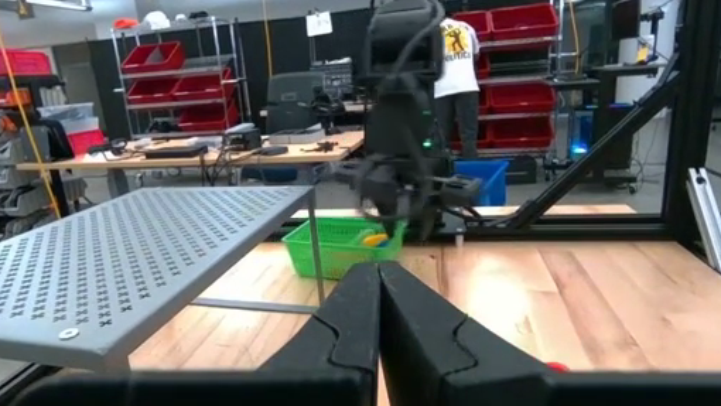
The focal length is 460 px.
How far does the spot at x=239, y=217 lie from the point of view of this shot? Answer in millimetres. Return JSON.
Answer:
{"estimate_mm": 413}
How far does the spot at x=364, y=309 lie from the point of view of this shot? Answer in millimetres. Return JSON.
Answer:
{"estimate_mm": 79}
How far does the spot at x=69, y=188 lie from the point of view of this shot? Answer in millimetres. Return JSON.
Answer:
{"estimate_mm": 2797}
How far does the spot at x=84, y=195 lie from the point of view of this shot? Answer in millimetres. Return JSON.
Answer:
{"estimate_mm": 3052}
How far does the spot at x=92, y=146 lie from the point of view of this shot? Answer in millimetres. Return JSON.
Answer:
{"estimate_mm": 2505}
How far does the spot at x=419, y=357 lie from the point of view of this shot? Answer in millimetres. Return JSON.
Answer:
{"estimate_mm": 69}
